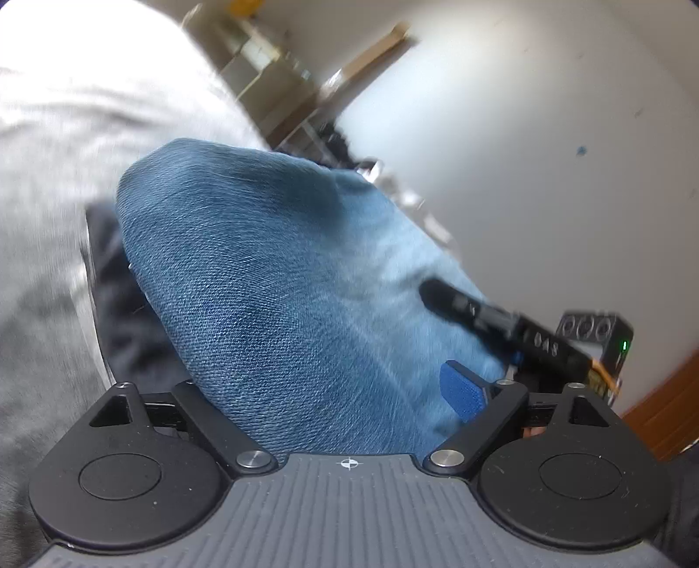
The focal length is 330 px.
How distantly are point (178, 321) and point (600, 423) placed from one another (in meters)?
0.128

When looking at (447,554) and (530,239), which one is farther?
(530,239)

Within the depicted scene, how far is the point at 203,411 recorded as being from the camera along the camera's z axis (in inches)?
3.15

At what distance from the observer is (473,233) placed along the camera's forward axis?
1.527 meters

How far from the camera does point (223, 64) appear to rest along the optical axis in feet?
4.594

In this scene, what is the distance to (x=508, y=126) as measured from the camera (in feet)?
4.554

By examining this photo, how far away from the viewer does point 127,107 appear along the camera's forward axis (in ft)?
1.256

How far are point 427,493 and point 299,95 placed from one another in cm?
193.2

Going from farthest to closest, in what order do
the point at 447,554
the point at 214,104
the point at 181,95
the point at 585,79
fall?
the point at 585,79, the point at 214,104, the point at 181,95, the point at 447,554

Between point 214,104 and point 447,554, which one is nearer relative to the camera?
point 447,554

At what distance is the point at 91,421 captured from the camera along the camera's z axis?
64 millimetres

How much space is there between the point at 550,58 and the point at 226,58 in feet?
5.919

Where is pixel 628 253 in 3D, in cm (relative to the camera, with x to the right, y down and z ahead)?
(143.5, -17.7, 123.3)

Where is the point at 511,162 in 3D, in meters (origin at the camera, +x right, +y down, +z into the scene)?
(0.800, -0.622, 1.412)

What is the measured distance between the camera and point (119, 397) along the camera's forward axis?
0.078 meters

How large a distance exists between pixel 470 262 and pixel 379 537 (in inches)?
64.05

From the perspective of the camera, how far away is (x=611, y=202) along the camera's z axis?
48.66 inches
